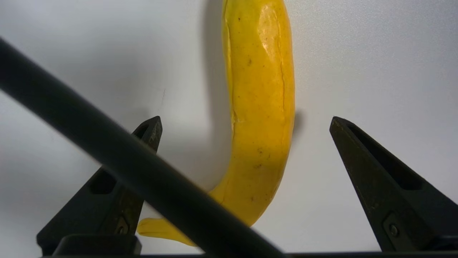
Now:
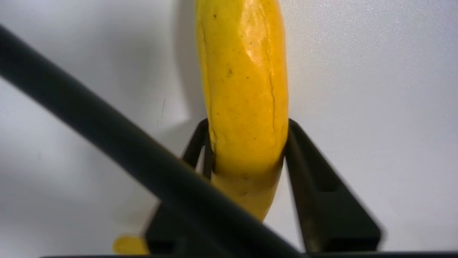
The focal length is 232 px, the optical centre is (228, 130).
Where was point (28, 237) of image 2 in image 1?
[32, 218]
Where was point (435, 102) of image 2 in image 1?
[390, 98]
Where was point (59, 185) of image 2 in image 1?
[66, 167]
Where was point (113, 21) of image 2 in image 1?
[126, 22]
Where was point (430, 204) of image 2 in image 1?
hidden
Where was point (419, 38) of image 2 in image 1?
[372, 44]
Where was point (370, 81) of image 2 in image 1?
[336, 79]
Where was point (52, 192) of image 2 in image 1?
[59, 173]
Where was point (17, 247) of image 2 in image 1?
[21, 228]
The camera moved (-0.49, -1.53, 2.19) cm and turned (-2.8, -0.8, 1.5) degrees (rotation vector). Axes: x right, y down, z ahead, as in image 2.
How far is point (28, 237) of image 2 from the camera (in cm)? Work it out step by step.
In image 1: (32, 218)
Lens distortion: small
Without the rotation = (32, 218) rotated by (2.8, 0.8, -1.5) degrees = (43, 209)
Parallax in y = 209 - 237 = -28 px
Pixels from centre = 209 - 130 = 79 px
Depth = (focal length × move down - pixels from centre × move ahead) / parallax = (232 × (-1.53) - 79 × 2.19) / (-28) = (-354.96 - 173.01) / (-28) = -527.97 / (-28) = 18.9 cm
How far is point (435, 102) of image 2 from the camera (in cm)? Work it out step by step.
In image 1: (390, 98)
Lens distortion: small
Without the rotation = (390, 98) rotated by (2.8, 0.8, -1.5) degrees = (395, 82)
Parallax in x = 395 - 435 = -40 px
Pixels from centre = 395 - 228 = 167 px
Depth = (focal length × move right - pixels from centre × move ahead) / parallax = (232 × (-0.49) - 167 × 2.19) / (-40) = (-113.68 - 365.73) / (-40) = -479.41 / (-40) = 12.0 cm
